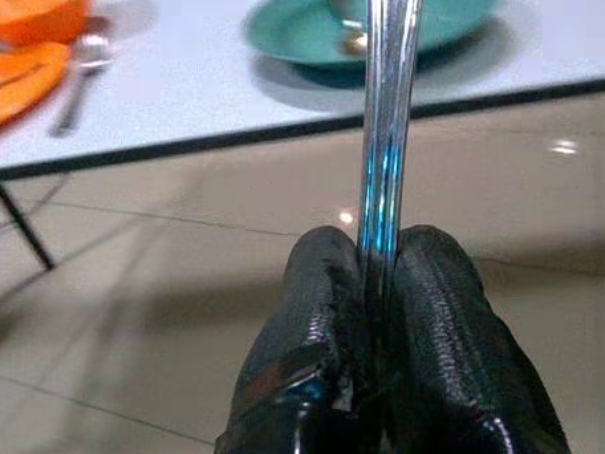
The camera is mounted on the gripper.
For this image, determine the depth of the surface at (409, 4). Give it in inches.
It's about 3 in away.
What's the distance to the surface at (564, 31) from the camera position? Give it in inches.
Estimated at 16 in.
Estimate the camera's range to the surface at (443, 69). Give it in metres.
0.40 m, roughly.
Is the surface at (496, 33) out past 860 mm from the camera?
No.
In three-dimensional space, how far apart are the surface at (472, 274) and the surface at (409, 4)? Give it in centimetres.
Best guess: 4 cm.
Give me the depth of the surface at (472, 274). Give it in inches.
3 in.
